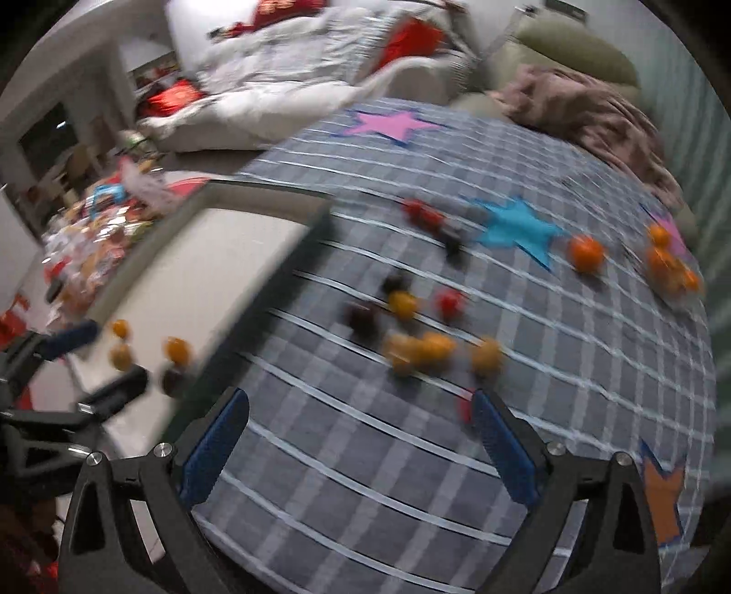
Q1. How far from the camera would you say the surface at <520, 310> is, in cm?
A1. approx. 20.3 cm

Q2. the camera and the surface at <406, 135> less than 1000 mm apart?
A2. yes

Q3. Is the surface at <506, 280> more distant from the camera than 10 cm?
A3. yes

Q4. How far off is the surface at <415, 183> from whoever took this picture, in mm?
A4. approx. 309 mm

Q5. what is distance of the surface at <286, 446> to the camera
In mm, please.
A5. approx. 166 mm

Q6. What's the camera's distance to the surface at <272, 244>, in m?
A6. approx. 0.265 m

